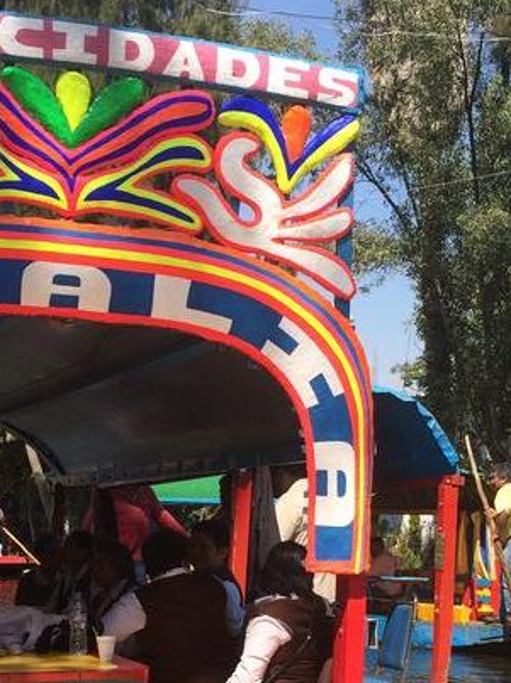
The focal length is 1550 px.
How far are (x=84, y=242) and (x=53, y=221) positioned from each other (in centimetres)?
13

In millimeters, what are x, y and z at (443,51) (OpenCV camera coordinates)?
(3208, -4901, 27341)

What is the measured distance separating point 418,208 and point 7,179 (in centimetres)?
2291

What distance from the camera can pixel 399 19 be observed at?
2738 centimetres

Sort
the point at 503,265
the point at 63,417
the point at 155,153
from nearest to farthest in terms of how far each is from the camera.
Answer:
the point at 155,153 < the point at 63,417 < the point at 503,265

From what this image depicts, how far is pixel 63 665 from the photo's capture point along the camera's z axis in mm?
5773

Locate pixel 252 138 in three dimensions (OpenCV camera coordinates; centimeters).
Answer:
(-1, -75, 590)

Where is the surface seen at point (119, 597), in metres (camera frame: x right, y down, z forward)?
(-0.60, 1.13, 6.80)

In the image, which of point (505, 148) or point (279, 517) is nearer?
point (279, 517)

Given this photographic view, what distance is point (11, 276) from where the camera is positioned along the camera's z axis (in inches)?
217

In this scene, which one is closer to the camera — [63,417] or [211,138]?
[211,138]

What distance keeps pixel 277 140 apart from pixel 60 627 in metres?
2.38

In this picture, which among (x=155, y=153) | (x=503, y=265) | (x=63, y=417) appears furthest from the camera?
(x=503, y=265)

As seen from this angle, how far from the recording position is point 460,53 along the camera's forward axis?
27.4 meters

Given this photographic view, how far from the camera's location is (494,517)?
1610 cm

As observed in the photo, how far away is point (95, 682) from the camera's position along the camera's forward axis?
5.60 m

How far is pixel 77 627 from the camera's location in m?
6.24

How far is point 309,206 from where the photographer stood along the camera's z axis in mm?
5975

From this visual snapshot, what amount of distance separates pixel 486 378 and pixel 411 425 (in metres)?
20.9

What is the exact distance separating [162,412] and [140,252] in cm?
297

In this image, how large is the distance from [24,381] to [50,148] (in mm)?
3688

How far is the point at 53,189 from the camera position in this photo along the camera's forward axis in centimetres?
558

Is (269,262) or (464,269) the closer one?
(269,262)
